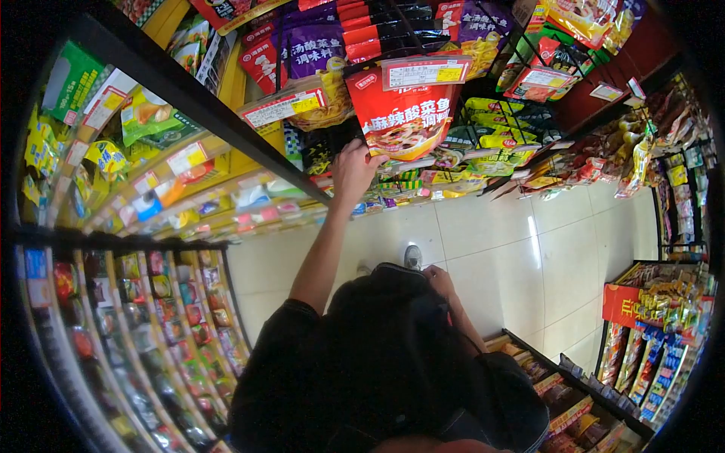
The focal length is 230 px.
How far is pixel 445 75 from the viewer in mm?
213

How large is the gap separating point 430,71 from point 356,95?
127 millimetres

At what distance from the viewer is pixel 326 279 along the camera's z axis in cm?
42.5

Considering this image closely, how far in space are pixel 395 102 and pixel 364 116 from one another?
59mm

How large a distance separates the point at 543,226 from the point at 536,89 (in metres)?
1.504

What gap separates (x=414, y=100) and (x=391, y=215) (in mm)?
1208

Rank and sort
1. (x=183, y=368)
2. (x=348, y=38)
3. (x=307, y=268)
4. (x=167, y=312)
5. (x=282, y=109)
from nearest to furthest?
(x=282, y=109) → (x=348, y=38) → (x=307, y=268) → (x=183, y=368) → (x=167, y=312)

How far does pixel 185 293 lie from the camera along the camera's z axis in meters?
1.017

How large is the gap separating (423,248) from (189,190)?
4.491ft

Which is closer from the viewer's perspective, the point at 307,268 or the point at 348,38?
the point at 348,38

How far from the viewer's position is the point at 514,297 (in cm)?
145.6

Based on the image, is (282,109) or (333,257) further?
(333,257)

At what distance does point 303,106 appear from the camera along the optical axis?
9.13 inches

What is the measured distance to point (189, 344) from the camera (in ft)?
2.839

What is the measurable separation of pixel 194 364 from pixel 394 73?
5.024 ft

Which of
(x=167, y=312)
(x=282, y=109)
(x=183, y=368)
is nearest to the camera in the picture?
(x=282, y=109)

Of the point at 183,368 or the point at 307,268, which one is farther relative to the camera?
the point at 183,368

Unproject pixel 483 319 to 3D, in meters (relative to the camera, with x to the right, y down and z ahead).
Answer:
(0.832, 0.717, 1.447)

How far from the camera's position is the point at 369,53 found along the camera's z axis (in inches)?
11.22

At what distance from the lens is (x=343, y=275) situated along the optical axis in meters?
1.475

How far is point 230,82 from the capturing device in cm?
28.2

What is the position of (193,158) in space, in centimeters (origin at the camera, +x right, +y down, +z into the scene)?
(-29.5, -10.6, 29.3)

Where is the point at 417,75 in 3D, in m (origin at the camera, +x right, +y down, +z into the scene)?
(0.051, -0.159, 0.212)
